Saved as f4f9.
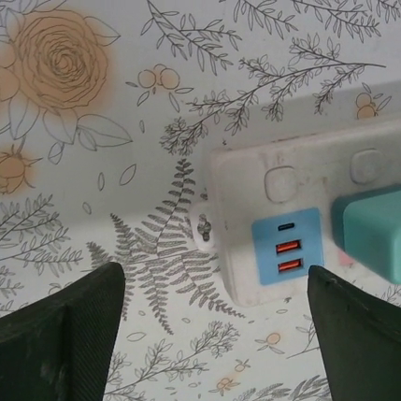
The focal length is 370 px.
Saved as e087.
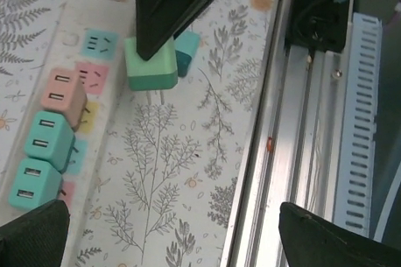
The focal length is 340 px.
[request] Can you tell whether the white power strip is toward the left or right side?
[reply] left
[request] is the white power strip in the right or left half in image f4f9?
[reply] right
